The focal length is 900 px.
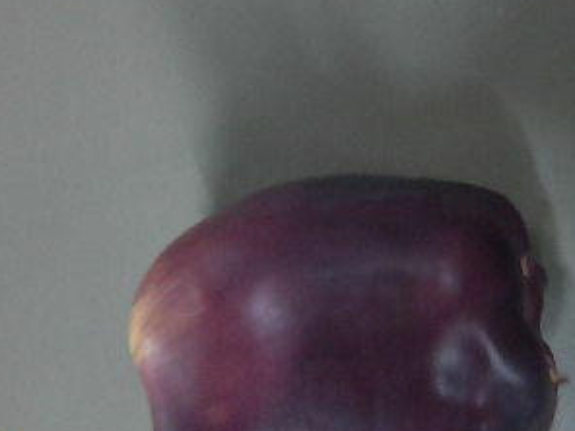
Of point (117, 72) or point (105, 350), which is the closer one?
point (117, 72)

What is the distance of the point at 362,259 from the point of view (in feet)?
0.571

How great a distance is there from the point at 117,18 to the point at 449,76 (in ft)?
0.270

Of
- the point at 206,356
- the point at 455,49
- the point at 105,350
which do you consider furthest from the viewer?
the point at 105,350

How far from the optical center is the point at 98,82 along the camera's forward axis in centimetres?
22.8

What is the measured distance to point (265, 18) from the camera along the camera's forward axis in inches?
8.38

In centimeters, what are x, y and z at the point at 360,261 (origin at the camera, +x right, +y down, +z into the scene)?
(1.4, 0.9, 17.4)

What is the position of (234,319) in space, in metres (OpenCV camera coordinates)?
(-0.010, 0.020, 0.177)

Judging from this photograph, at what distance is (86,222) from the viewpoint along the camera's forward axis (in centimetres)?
23.9

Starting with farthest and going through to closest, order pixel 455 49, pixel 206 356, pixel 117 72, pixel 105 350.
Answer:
pixel 105 350 → pixel 117 72 → pixel 455 49 → pixel 206 356

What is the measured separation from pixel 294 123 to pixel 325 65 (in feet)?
0.053

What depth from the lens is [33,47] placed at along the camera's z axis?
0.229 meters

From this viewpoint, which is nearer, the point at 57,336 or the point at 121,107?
the point at 121,107

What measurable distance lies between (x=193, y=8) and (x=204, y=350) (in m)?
0.085

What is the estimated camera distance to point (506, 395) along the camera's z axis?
168 mm

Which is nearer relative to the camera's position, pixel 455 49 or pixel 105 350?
pixel 455 49

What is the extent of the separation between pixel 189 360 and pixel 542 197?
0.296 ft

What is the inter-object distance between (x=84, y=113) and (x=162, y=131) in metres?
0.021

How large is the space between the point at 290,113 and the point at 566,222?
0.070 m

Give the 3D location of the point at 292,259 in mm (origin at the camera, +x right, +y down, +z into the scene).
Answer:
(1, 9, 177)

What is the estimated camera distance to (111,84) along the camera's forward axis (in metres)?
0.227

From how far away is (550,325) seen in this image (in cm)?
21.6

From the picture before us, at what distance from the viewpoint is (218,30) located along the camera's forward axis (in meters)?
0.216
